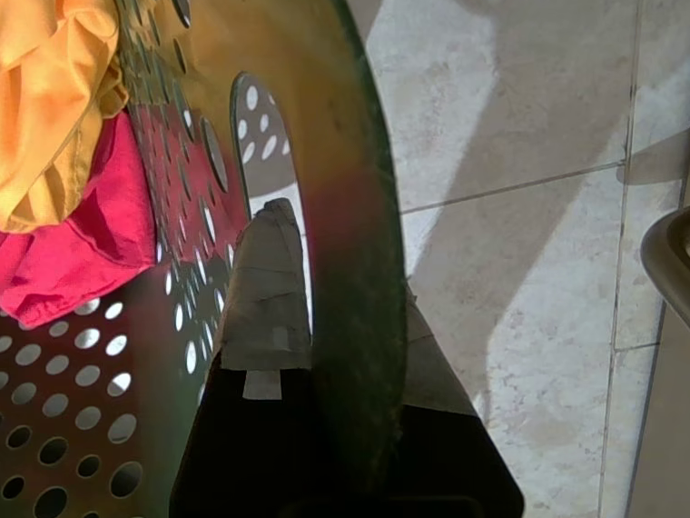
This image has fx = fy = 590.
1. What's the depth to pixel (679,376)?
Around 54.8 centimeters.
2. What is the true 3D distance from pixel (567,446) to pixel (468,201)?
Close to 34.1 centimeters.
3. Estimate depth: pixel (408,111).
Looks like 40.3 centimeters.
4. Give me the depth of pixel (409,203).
44.9 centimeters.
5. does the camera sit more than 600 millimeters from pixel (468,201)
No.
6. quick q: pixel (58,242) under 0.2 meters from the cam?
No.
